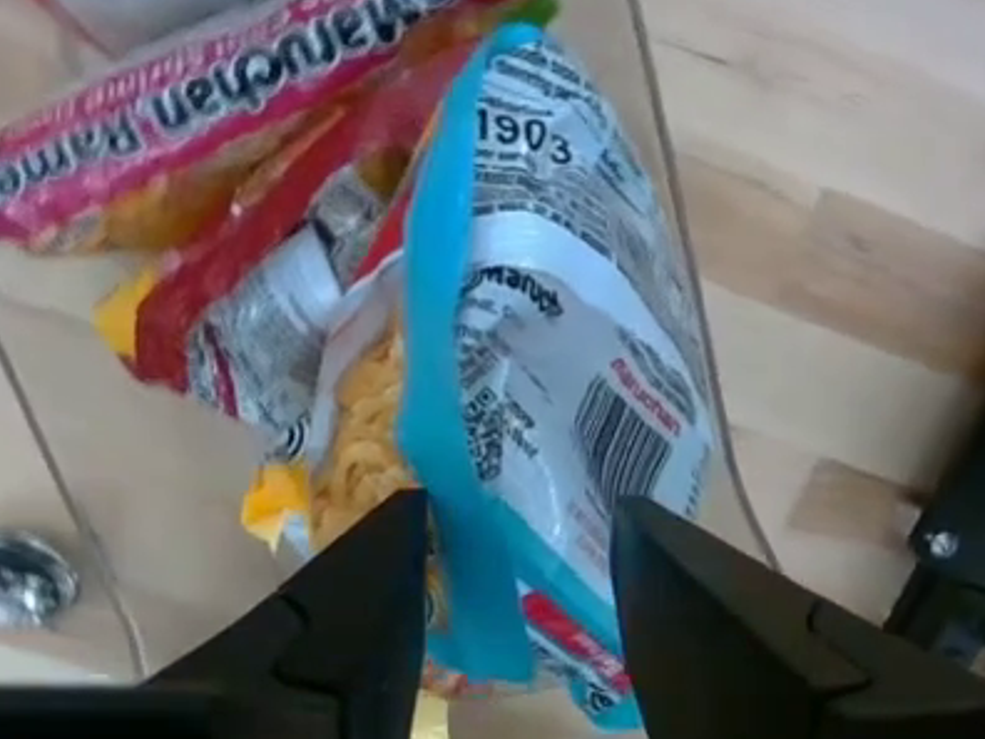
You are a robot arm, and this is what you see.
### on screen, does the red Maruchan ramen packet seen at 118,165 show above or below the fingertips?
Above.

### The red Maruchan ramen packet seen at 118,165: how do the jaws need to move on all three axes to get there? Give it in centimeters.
Left by 7.5 centimetres / up by 4.1 centimetres / forward by 6.7 centimetres.

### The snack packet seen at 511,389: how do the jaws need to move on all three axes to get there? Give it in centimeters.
Left by 0.1 centimetres / up by 1.3 centimetres / forward by 1.8 centimetres.

